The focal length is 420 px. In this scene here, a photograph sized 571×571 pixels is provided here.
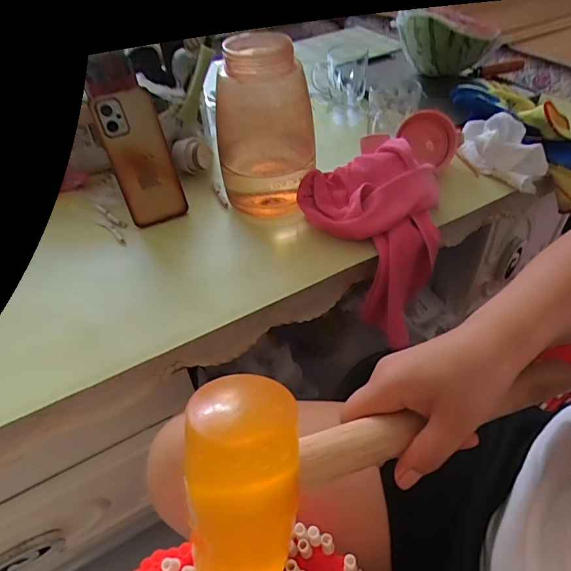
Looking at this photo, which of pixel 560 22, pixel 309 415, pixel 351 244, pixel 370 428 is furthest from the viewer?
pixel 560 22

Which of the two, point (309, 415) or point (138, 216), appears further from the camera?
point (138, 216)

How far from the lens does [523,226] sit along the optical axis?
2.360 ft

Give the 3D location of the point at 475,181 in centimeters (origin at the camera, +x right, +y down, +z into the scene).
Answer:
(27.7, -15.1, 61.7)

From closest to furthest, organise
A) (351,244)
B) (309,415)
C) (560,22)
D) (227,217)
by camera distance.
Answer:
(309,415), (351,244), (227,217), (560,22)

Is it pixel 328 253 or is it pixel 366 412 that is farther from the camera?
pixel 328 253

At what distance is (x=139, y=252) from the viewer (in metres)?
0.542

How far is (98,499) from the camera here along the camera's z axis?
1.886 ft

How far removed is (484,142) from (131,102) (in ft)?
1.606

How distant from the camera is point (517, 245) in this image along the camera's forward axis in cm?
75.9

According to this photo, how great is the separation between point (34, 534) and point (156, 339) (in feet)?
1.078

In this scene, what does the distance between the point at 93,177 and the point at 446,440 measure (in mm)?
644

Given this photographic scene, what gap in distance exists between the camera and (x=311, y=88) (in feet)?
2.766

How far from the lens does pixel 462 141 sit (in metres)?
0.621

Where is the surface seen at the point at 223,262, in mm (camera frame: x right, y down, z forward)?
(-77, -29, 530)

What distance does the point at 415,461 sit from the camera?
10.52 inches

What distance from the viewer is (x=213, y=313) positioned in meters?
0.472

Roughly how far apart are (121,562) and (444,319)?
0.805 meters

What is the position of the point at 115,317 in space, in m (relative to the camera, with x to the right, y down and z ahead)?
(-0.195, 0.037, 0.486)

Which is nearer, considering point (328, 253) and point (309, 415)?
point (309, 415)

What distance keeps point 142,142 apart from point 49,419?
0.342 m

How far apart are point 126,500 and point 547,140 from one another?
0.813m

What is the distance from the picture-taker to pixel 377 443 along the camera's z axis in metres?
0.264
